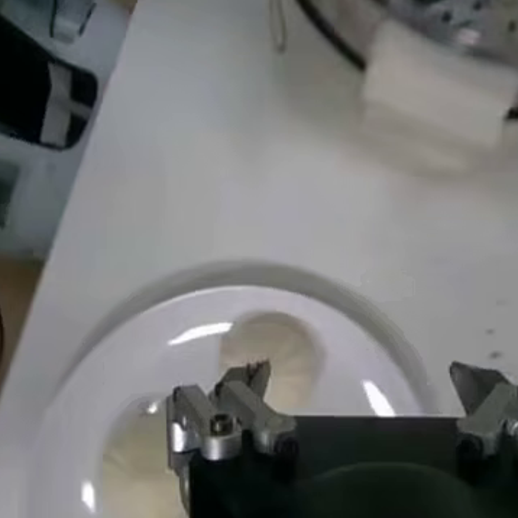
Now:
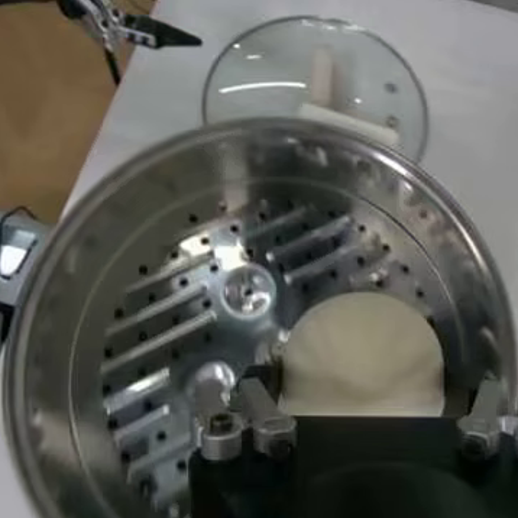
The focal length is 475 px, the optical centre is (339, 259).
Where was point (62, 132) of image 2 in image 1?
out of view
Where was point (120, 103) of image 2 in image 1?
out of view
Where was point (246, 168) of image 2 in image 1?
out of view
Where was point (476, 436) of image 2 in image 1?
on the gripper
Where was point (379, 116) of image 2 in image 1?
out of view
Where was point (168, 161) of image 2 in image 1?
out of view
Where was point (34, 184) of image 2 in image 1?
out of view
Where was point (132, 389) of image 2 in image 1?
out of view
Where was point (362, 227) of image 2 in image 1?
out of view
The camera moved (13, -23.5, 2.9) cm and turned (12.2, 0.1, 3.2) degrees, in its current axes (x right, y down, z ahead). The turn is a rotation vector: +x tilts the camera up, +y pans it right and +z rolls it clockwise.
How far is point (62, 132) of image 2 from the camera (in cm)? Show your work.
In image 1: out of view, so can't triangulate
Depth by eye: about 139.0 cm
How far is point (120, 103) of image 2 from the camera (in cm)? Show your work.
In image 1: out of view, so can't triangulate
Depth by eye: about 57.2 cm
